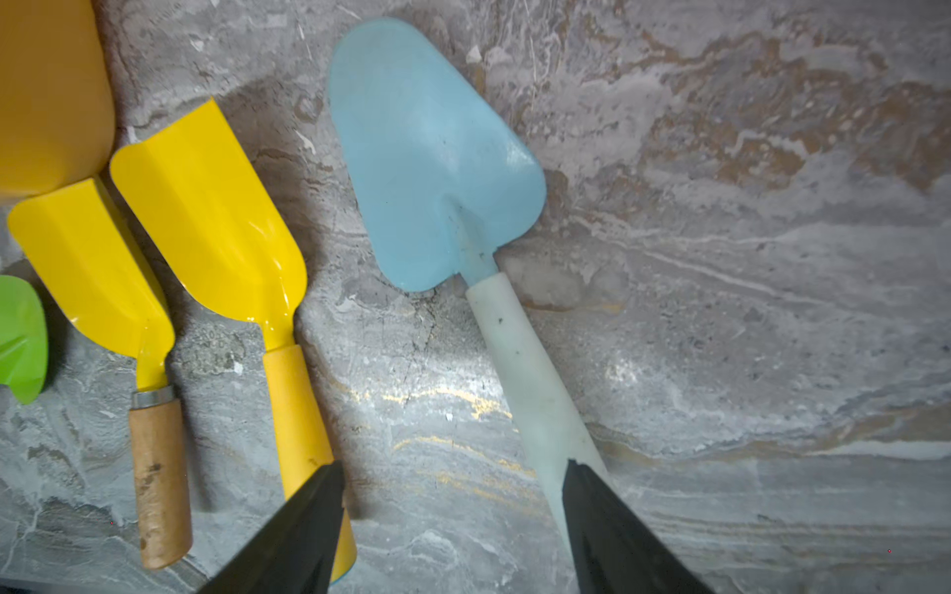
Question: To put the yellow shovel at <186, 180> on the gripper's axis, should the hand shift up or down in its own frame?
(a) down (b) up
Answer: (b)

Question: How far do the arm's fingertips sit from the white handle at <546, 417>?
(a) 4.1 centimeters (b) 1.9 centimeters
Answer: (a)

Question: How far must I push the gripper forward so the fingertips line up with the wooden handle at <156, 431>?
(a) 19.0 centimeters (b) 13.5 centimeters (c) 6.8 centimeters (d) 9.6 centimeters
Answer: (c)

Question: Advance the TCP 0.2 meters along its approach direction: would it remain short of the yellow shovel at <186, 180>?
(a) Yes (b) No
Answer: (b)

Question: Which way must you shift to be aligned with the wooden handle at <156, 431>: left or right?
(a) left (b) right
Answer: (a)

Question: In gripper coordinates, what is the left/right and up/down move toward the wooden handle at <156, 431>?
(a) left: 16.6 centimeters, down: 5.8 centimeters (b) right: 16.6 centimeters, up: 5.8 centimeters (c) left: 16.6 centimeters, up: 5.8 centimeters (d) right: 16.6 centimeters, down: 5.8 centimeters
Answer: (a)

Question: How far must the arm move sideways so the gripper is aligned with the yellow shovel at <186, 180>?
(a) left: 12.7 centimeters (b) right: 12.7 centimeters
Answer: (a)

